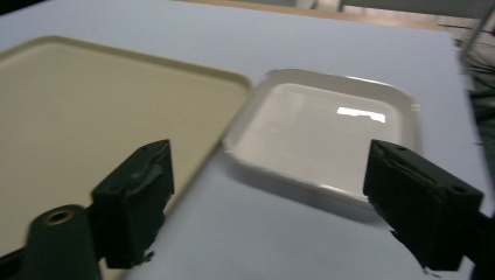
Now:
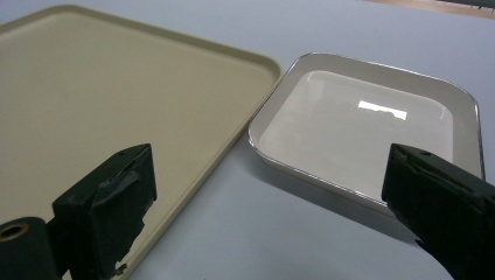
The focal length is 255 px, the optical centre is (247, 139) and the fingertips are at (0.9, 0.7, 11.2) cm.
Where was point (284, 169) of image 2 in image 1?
[263, 173]
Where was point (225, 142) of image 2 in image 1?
[205, 152]
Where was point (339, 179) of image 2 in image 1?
[315, 178]
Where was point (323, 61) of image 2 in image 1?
[290, 75]
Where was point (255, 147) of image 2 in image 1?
[232, 154]
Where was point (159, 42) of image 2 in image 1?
[140, 66]
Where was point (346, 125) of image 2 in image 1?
[312, 129]
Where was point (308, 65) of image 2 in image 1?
[277, 79]
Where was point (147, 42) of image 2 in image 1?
[129, 67]
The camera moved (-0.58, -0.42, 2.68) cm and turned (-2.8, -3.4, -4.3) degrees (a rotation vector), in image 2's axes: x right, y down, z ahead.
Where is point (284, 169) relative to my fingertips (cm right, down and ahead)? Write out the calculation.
Match in image 1: (263, 173)
Lens distortion: small
Corrected for the turn = (263, 173) rotated by (2.8, 3.4, 4.3) degrees = (276, 162)
Shift in x = 276 - 284 = -8 px, too small to triangulate
Depth: about 17.4 cm
Right of the camera = (x - centre x) * depth / focal length = (284 - 247) * 17.4 / 255 = 2.5 cm
Down from the camera = (y - centre y) * depth / focal length = (169 - 139) * 17.4 / 255 = 2.0 cm
From the fingertips = (right, down, depth) - fingertips = (2.5, 2.0, 17.4) - (0.9, 0.7, 11.2) = (1.6, 1.3, 6.2) cm
Between the fingers? no
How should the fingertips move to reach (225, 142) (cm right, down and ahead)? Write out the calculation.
Match in image 1: (205, 152)
Lens distortion: small
Corrected for the turn = (205, 152) rotated by (2.8, 3.4, 4.3) degrees = (220, 137)
Shift in x = 220 - 225 = -5 px, too small to triangulate
Depth: about 18.9 cm
Right of the camera = (x - centre x) * depth / focal length = (225 - 247) * 18.9 / 255 = -1.6 cm
Down from the camera = (y - centre y) * depth / focal length = (142 - 139) * 18.9 / 255 = 0.2 cm
From the fingertips = (right, down, depth) - fingertips = (-1.6, 0.2, 18.9) - (0.9, 0.7, 11.2) = (-2.5, -0.5, 7.7) cm
Between the fingers? no
